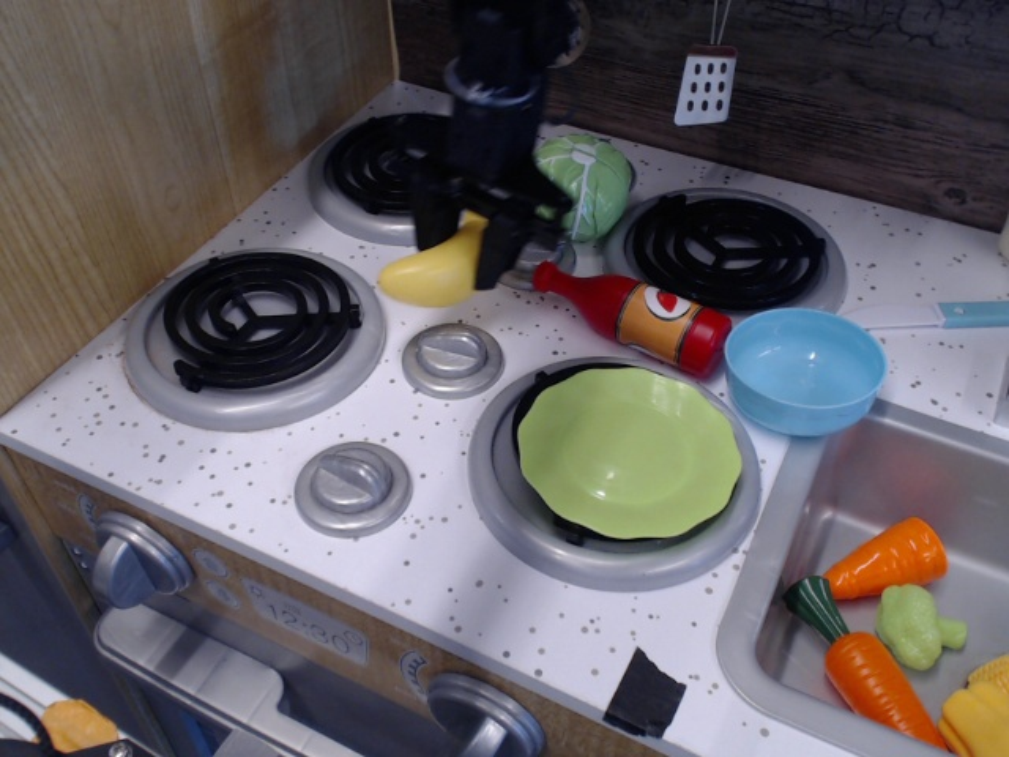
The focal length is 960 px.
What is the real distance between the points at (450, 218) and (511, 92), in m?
0.103
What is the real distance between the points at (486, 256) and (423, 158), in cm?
5.6
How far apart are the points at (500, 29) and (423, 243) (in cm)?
12.8
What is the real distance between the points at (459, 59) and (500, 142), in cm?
4.0
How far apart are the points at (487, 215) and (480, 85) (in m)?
0.071
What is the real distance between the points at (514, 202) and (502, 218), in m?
0.010
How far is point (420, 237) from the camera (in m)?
0.489
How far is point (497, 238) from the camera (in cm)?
46.2
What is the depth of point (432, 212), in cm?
47.9
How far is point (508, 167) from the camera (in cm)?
45.5
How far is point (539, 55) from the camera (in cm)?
40.3
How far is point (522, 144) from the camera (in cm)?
45.7
